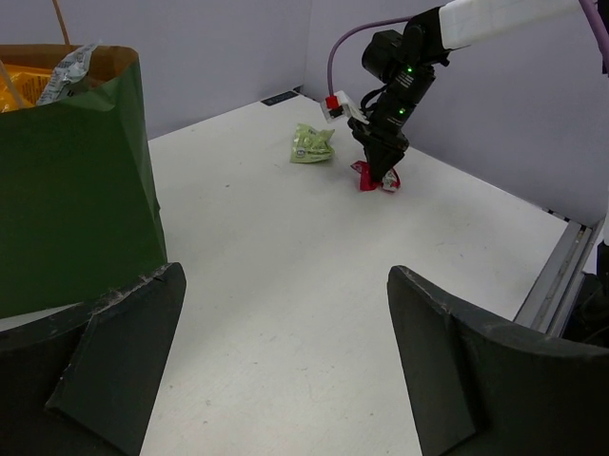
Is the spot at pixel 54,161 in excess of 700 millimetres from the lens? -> No.
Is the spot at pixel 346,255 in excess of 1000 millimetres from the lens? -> No.
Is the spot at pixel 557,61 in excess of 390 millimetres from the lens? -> Yes.
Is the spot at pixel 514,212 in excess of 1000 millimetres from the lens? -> No.
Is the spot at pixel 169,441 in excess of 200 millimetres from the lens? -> Yes.
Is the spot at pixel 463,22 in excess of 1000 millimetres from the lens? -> No.
